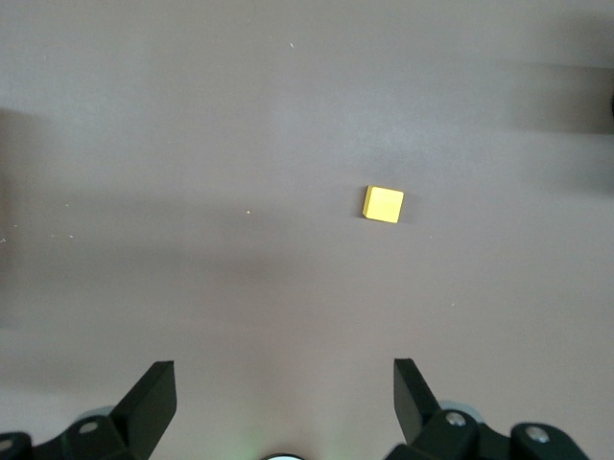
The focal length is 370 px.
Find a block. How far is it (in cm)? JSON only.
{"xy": [383, 204], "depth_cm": 57.7}
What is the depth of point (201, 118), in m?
0.60
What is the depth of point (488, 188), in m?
0.61
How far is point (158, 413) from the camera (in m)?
0.13
